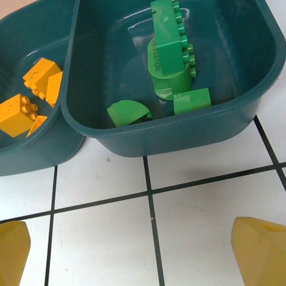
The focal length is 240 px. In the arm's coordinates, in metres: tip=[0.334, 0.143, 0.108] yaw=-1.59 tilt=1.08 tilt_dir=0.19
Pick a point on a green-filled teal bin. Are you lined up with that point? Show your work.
Green-filled teal bin: pixel (171, 140)
Where the gripper would land if lowered straight down: (179, 261)
Offset right in the image: about 0.012 m (measured in the arm's xy plane; from this camera angle, the point appears left of the landing spot)
Offset up in the image: about 0.078 m
Image right, in the arm's axes = (cos(yaw), sin(yaw)) = (cos(-1.59), sin(-1.59)) = (-0.019, -1.000)
Image up, in the arm's axes = (-sin(yaw), cos(yaw)) = (1.000, -0.019)
Move = offset right * image right + offset up * image up = 0.012 * (-0.019, -1.000) + 0.078 * (1.000, -0.019) = (0.078, -0.013) m
Goal = tip + move = (0.334, 0.143) + (0.078, -0.013) = (0.412, 0.130) m
Length of the move = sqrt(0.078^2 + (-0.013)^2) = 0.079 m
Lined up (within 0.02 m)? 0.079 >= 0.02, so no
